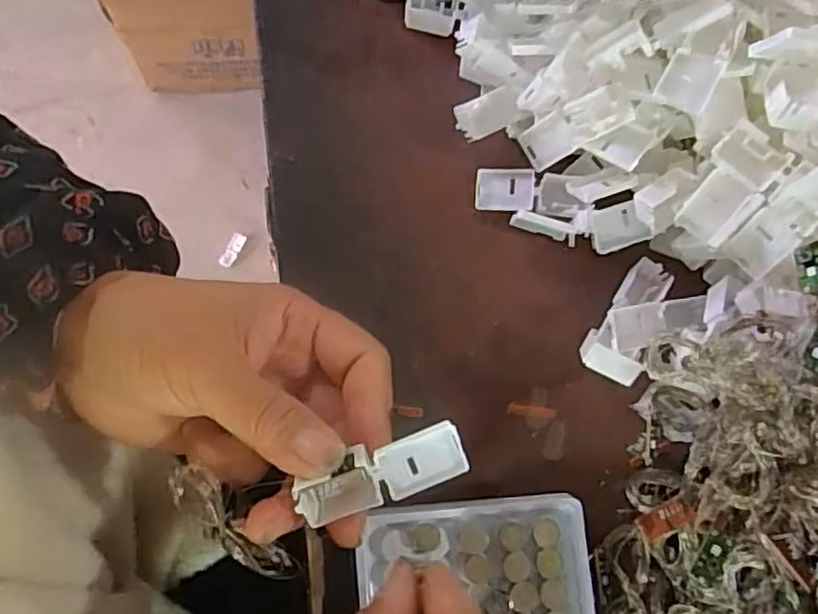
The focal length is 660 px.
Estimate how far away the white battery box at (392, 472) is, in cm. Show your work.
Edge pixels: (293, 501), (462, 445)
True span ≈ 5.9 cm
Span in pixels = √((462 - 293)² + (501 - 445)²) = 178 px
Distance from the camera = focal length · true span / span in pixels = 660 · 5.9 / 178 = 21.9 cm
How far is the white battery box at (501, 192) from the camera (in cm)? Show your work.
Edge pixels: (474, 190), (535, 190)
True span ≈ 2.9 cm
Span in pixels = 535 - 474 = 61 px
Distance from the camera = focal length · true span / span in pixels = 660 · 2.9 / 61 = 31.4 cm
